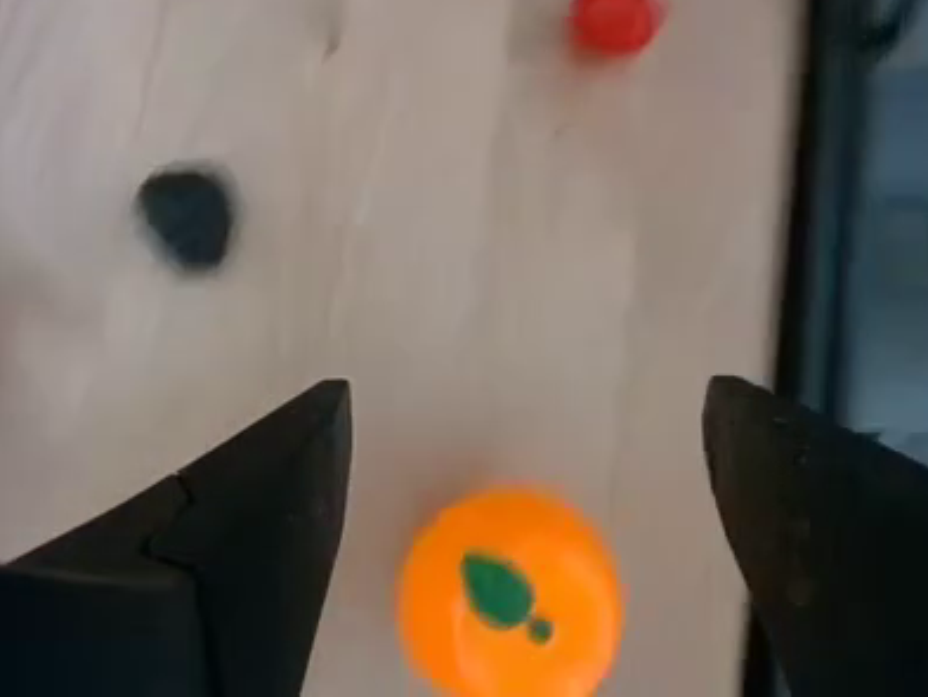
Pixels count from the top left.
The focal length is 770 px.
1. For the quickest grab of the red berry at 617,3, should the gripper parked at the right or left edge of the picture be used?
A: right B: left
A: right
2. If you scatter-plot the objects' pixel coordinates on matplotlib's default y-up axes without inverting them, which of the red berry at 617,3 or the orange at 508,575 is plotted higher?
A: the red berry B: the orange
B: the orange
